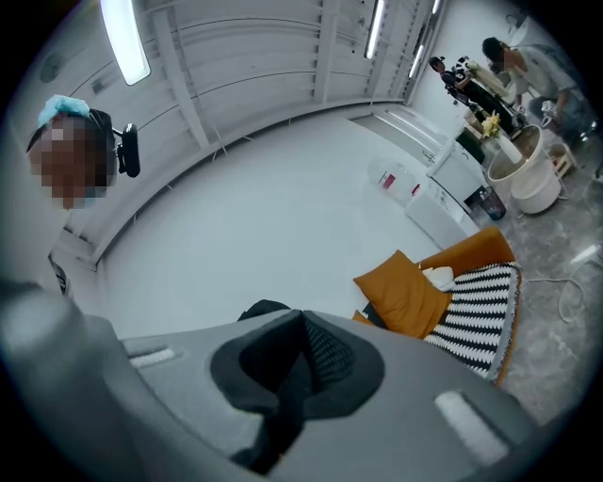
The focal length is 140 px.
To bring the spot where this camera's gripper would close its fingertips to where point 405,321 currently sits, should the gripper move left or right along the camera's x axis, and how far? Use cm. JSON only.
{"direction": "right", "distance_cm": 58.0}

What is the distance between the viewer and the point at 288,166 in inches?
55.46

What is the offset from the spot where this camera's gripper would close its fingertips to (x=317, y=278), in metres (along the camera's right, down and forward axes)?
(0.118, 0.197, 0.849)

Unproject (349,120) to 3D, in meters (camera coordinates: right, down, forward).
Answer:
(0.939, -2.424, 2.243)

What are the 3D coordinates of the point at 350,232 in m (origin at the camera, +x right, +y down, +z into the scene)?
(0.386, -0.079, 1.104)

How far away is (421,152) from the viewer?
201.6 cm

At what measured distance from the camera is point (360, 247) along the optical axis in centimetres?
105.3

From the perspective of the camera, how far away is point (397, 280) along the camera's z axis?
783 millimetres

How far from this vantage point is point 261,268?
38.31 inches

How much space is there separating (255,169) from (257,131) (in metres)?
0.964

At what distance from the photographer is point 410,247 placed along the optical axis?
3.475 feet

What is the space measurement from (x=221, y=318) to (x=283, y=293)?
1.516 feet

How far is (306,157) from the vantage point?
1480mm

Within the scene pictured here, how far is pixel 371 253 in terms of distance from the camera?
1.033 meters

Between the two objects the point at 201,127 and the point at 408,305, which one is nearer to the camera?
the point at 408,305

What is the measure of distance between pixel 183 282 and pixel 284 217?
96.7 cm

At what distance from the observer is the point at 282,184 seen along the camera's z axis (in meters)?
1.299

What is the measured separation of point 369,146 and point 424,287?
190.0cm

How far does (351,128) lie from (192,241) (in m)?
2.661

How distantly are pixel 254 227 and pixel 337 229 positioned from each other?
2.170 ft

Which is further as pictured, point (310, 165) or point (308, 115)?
point (308, 115)

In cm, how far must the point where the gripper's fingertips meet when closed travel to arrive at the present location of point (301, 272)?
87.8

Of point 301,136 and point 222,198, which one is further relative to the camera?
point 301,136

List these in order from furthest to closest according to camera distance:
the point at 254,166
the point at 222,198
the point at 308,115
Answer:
the point at 308,115, the point at 254,166, the point at 222,198

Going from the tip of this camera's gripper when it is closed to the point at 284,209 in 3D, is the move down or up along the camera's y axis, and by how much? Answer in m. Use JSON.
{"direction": "up", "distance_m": 0.326}

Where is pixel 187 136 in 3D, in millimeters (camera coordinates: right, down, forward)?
(-1301, -1203, 1146)

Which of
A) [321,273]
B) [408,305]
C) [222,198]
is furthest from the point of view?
[222,198]
